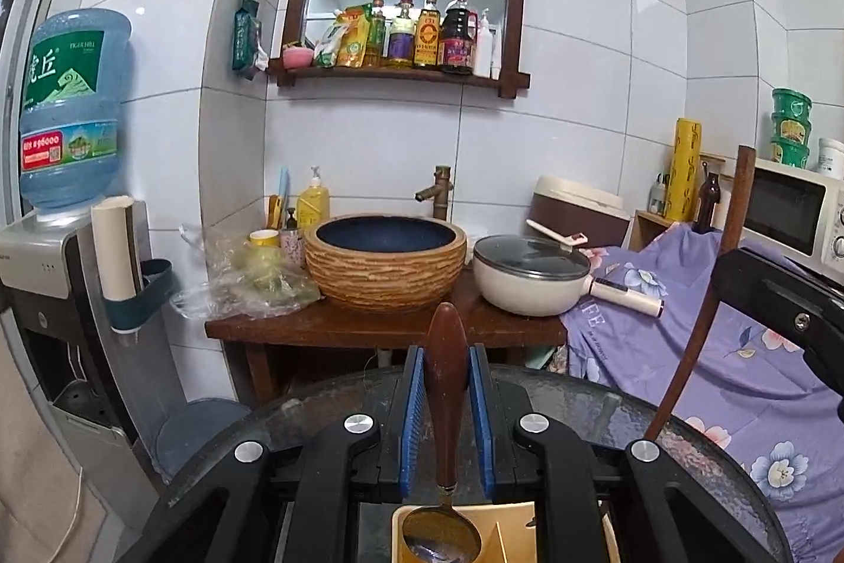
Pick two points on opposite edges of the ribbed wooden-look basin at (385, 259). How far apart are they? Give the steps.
Actual span ≈ 34.7 cm
Edge pixels: (306, 262), (463, 266)
Span in pixels = sqrt((463 - 306)^2 + (266 - 262)^2) = 157 px
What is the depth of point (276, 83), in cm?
90.6
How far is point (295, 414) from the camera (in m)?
0.456
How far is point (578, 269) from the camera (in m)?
0.779
